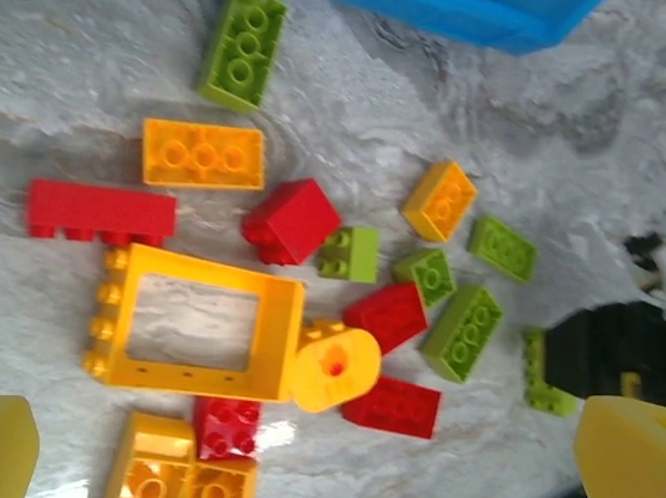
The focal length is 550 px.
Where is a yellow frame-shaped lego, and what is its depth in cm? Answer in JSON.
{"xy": [266, 381], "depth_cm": 29.4}
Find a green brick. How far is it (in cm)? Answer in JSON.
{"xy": [241, 52], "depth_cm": 29.1}
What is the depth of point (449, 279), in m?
0.370
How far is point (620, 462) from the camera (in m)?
0.081
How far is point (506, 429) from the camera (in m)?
0.431
